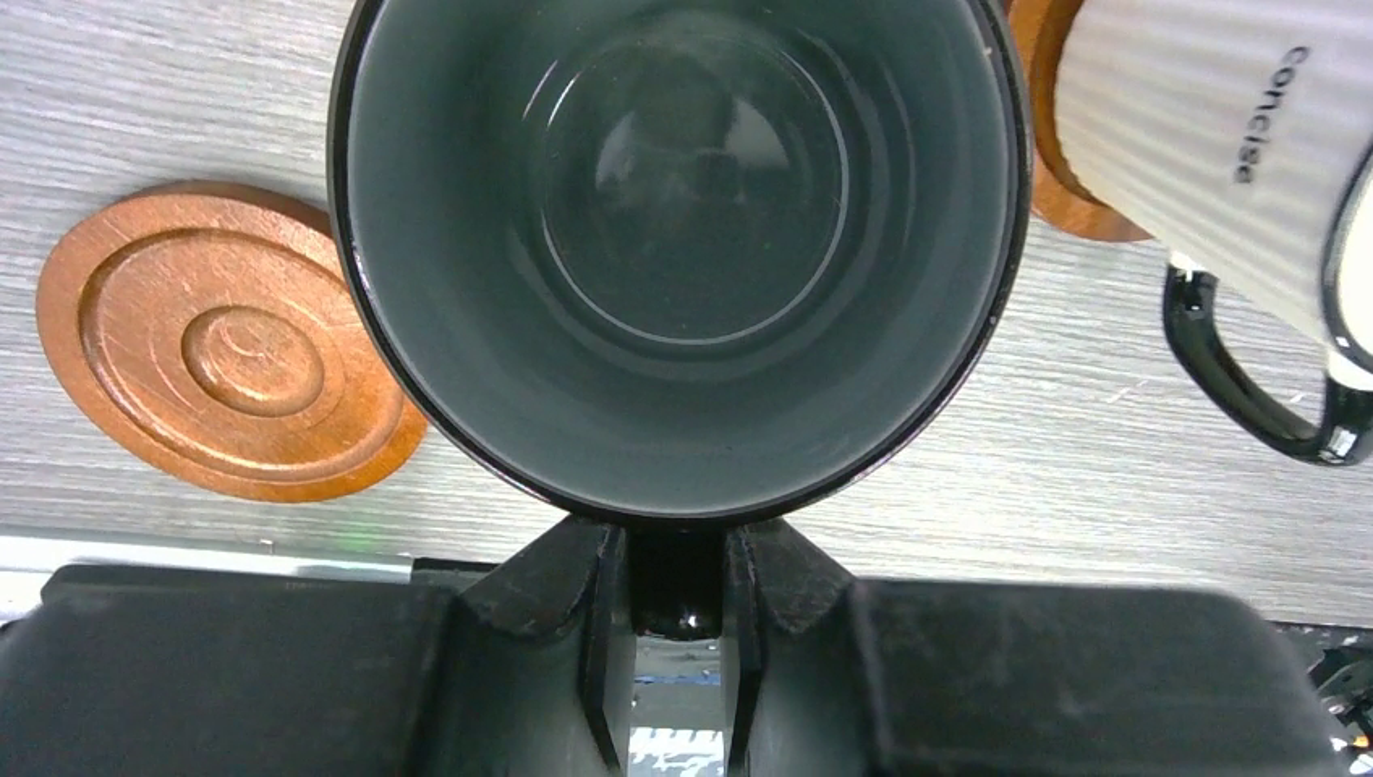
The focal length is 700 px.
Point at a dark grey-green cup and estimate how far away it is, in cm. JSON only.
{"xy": [679, 201], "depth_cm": 12.6}
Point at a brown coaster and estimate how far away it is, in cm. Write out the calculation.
Position in the image: (212, 355)
Opposite edges: (141, 193), (289, 501)
Size in the image = sqrt((289 - 141)**2 + (501 - 193)**2) = 342 px
Real size ~ 10.8 cm
Depth = focal length * real size / size in the image = 700 * 10.8 / 342 = 22.1 cm
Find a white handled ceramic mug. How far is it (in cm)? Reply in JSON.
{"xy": [1213, 96], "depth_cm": 13.1}
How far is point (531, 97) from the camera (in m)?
0.11
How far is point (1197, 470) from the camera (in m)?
0.29
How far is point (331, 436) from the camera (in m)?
0.23
